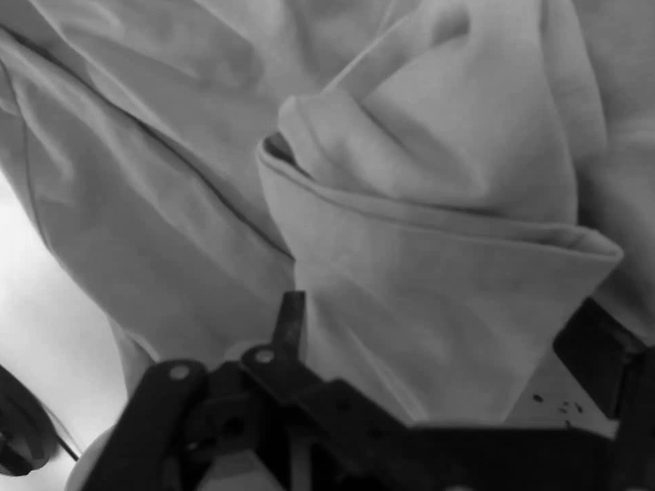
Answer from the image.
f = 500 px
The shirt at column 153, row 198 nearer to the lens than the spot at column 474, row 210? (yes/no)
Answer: No.
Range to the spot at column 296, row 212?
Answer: The spot at column 296, row 212 has a depth from the camera of 15.2 cm.
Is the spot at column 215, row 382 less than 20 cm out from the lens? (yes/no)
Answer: Yes.
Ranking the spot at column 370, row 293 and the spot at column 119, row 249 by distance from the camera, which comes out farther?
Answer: Between the spot at column 119, row 249 and the spot at column 370, row 293, the one that lies farther from the camera is the spot at column 119, row 249.
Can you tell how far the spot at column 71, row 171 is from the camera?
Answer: Measured from the camera, the spot at column 71, row 171 is 23.3 cm away.
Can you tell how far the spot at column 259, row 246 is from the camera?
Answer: The camera is separated from the spot at column 259, row 246 by 22.5 cm.
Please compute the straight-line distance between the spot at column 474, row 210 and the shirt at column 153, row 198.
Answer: The Euclidean distance from the spot at column 474, row 210 to the shirt at column 153, row 198 measures 15.3 cm.
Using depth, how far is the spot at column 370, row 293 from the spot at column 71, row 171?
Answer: The actual distance between the spot at column 370, row 293 and the spot at column 71, row 171 is close to 16.3 cm.
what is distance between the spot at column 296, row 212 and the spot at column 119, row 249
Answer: The distance of the spot at column 296, row 212 from the spot at column 119, row 249 is about 13.2 cm.
